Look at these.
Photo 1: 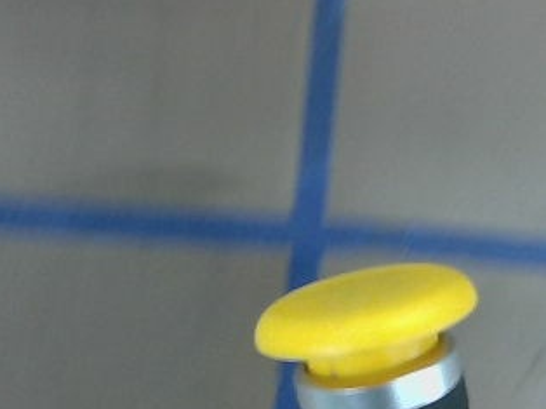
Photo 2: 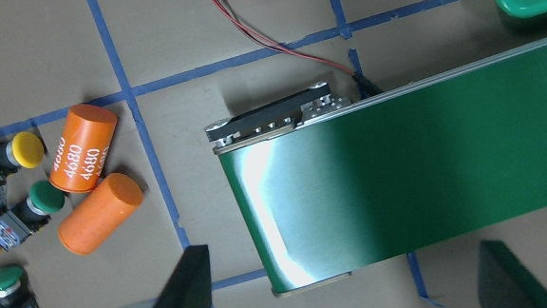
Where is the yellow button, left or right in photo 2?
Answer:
left
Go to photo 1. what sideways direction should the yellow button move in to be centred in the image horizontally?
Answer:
left
